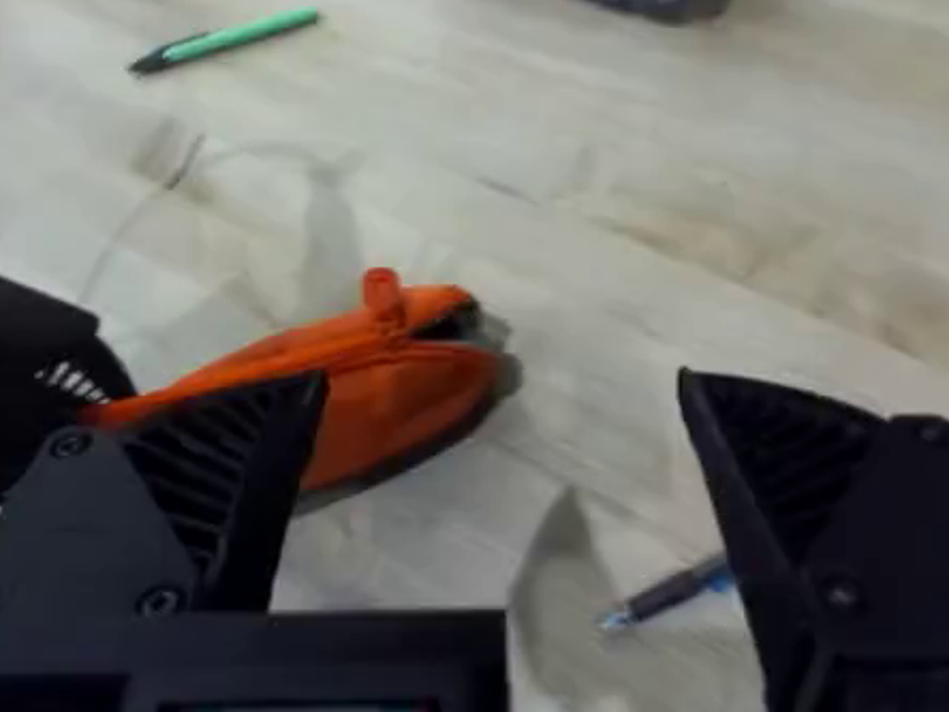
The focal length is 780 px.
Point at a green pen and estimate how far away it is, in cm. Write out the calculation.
Location: (223, 39)
Edges: (128, 67), (317, 11)
Size in the image = √((317 - 128)² + (67 - 11)²) = 197 px
Physical size ≈ 14.3 cm
Depth = focal length × physical size / size in the image = 780 × 14.3 / 197 = 56.6 cm
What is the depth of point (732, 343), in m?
0.401
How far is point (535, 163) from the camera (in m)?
0.462
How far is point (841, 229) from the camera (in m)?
0.407
